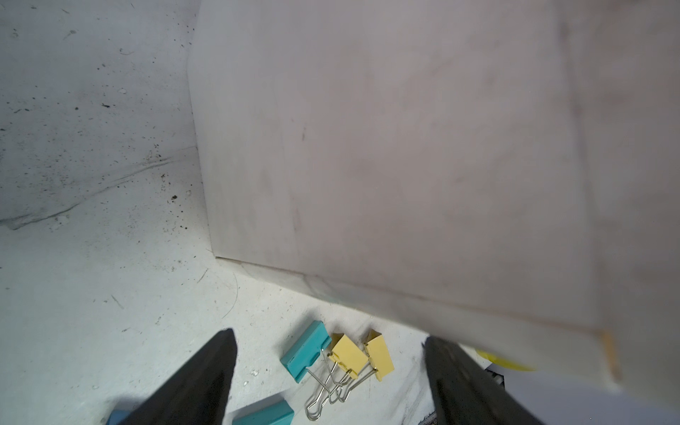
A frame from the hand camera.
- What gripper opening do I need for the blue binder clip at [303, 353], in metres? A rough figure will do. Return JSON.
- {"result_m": 0.03}
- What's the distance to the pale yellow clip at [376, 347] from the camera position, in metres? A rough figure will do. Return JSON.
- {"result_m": 0.31}
